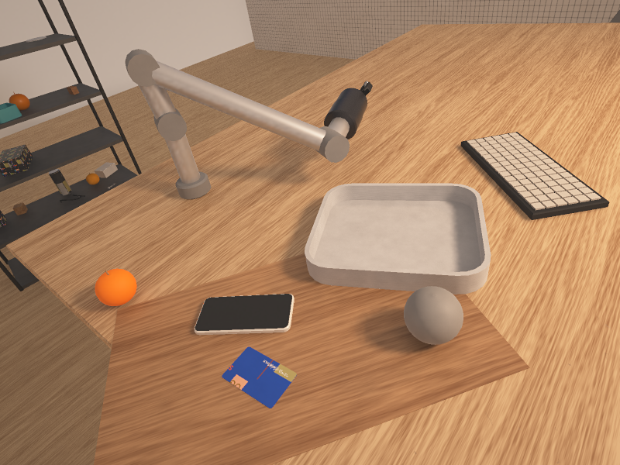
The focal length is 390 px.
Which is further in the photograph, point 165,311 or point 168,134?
point 168,134

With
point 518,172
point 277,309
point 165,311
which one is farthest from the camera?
point 518,172

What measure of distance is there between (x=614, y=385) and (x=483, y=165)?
0.487m

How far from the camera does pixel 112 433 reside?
1.544ft

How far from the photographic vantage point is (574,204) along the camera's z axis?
0.664 m

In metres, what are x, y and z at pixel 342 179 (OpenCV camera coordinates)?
(0.073, -0.117, 0.867)

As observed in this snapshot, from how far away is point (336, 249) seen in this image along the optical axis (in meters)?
0.676

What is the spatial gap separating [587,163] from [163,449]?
34.60 inches

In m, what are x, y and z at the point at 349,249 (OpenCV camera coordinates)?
(0.068, 0.028, 0.671)

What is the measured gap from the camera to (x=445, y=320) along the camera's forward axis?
18.13 inches

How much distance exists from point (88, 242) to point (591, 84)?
1.328 metres

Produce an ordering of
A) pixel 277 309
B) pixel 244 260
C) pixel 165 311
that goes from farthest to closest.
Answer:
pixel 244 260 → pixel 165 311 → pixel 277 309

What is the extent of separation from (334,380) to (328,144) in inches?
17.98

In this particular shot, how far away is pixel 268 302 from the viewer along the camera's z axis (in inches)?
23.32

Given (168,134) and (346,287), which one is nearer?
(346,287)

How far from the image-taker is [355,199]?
78.8 centimetres

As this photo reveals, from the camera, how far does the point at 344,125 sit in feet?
2.710

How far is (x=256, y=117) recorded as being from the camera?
765 millimetres

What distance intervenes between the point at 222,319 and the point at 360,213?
32.7 centimetres

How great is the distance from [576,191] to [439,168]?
253 millimetres

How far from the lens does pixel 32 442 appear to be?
124.8 centimetres

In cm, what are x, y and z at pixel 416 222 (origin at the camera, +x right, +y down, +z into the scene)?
(19.0, -1.7, 70.2)
